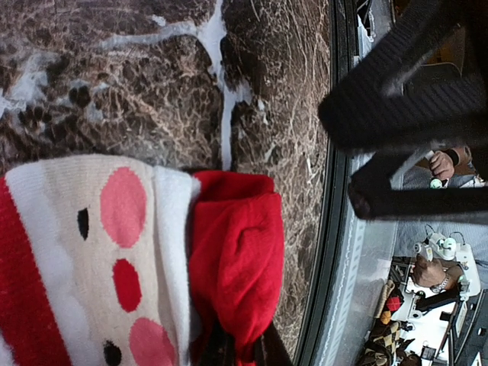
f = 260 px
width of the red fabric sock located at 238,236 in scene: 0.03 metres.
